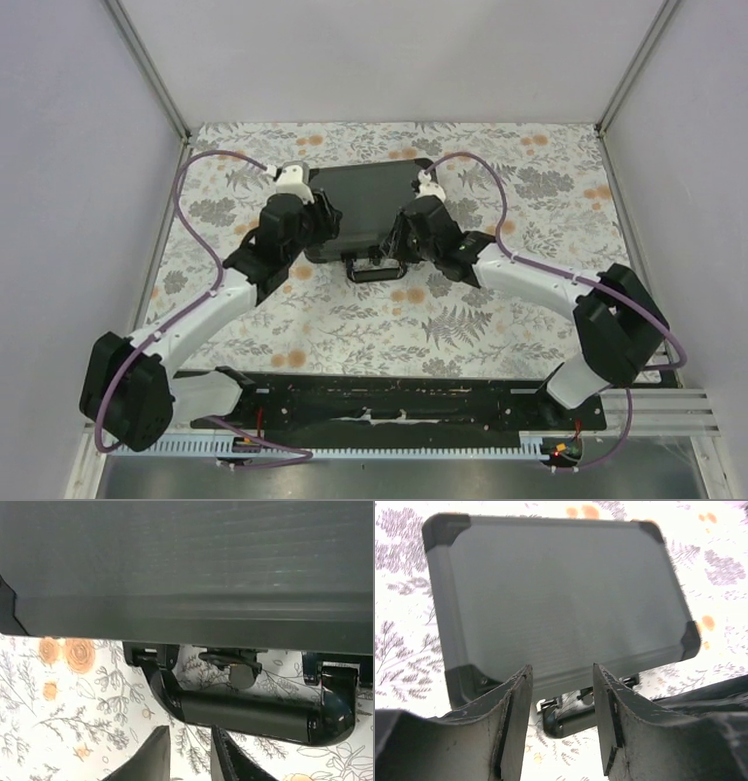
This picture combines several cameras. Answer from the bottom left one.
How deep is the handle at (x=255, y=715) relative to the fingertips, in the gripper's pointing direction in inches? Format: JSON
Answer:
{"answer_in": 2}
